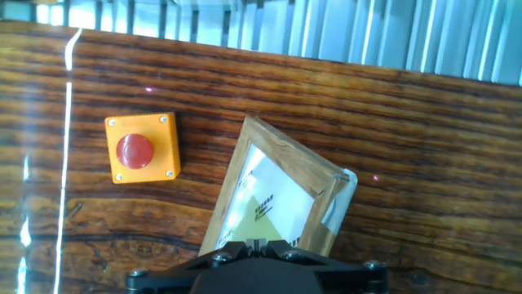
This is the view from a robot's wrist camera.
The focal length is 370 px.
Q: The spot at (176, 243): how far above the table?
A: approx. 0.0in
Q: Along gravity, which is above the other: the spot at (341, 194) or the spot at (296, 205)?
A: the spot at (341, 194)
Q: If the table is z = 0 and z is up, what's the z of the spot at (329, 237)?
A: approx. 9.8in
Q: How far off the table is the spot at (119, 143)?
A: approx. 3.4in
